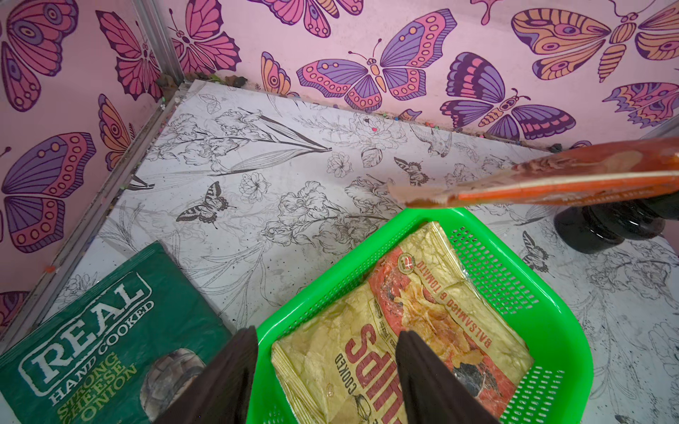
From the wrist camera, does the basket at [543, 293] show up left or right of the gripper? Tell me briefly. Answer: Right, as far as I can tell.
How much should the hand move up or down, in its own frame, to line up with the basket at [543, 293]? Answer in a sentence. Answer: You'd move 142 millimeters down.
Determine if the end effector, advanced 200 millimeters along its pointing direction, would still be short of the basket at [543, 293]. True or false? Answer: False
